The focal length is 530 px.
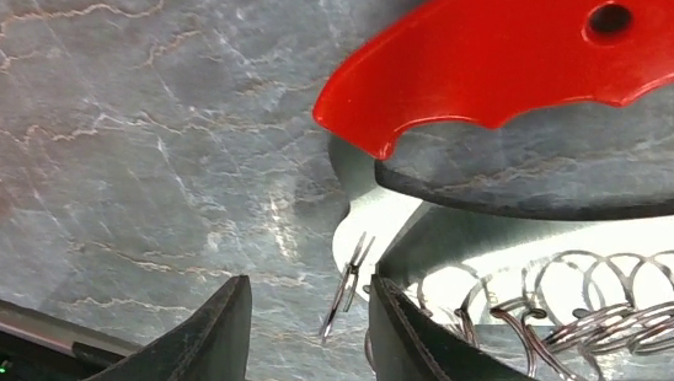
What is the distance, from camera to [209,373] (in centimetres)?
8.6

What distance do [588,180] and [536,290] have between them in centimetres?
3.5

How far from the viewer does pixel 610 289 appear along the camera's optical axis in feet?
0.41

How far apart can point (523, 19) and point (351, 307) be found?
0.338 ft

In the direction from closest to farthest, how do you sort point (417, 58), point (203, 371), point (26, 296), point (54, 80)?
point (203, 371) < point (417, 58) < point (54, 80) < point (26, 296)

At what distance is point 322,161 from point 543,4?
0.206 feet

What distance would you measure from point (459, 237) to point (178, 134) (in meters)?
0.08

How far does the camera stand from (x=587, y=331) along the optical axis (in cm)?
13.2

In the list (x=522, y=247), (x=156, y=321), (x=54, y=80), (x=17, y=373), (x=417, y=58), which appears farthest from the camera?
(x=17, y=373)

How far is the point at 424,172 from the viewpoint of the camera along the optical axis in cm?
12.4

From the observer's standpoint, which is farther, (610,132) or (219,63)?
(219,63)

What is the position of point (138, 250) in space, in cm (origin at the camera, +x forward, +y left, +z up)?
(19.3, 7.4, -2.2)

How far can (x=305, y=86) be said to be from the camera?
0.12 meters

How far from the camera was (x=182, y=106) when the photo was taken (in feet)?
0.46

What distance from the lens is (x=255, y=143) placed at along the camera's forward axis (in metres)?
0.14

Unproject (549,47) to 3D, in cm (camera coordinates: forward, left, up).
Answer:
(9.3, -3.6, 2.4)

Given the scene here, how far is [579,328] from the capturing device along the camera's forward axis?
0.13 metres

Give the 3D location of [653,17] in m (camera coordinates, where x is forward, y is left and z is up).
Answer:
(0.085, -0.049, 0.026)

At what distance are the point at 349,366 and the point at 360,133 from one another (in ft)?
0.34

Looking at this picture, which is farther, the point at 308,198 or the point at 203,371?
the point at 308,198

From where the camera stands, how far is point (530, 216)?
12.1cm

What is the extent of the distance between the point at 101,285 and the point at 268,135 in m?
0.13

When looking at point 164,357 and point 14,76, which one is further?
point 14,76
